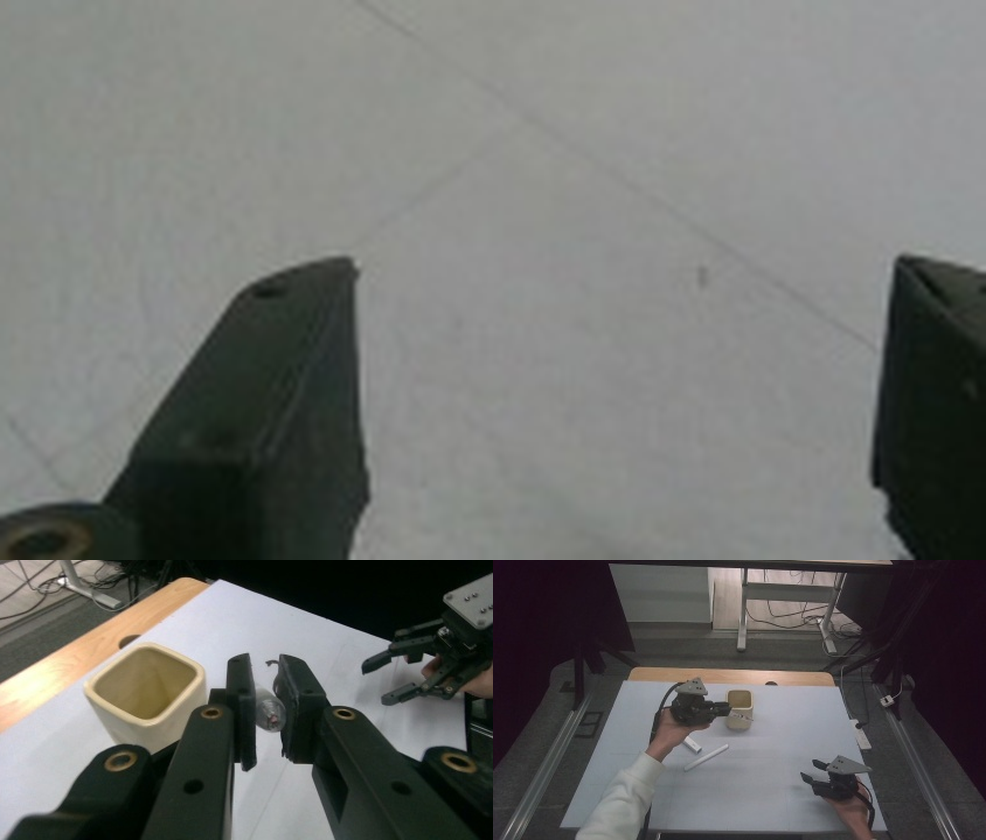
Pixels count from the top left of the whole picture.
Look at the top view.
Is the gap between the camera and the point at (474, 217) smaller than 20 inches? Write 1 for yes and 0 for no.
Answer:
1
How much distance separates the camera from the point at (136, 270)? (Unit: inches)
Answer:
The camera is 6.6 inches from the point at (136, 270).
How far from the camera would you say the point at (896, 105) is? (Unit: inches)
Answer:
About 7.6 inches.
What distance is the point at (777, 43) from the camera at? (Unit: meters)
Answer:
0.203 meters or so.
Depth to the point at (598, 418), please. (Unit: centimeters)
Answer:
The point at (598, 418) sits about 15.3 centimeters away.
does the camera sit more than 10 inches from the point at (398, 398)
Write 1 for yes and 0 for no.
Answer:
0
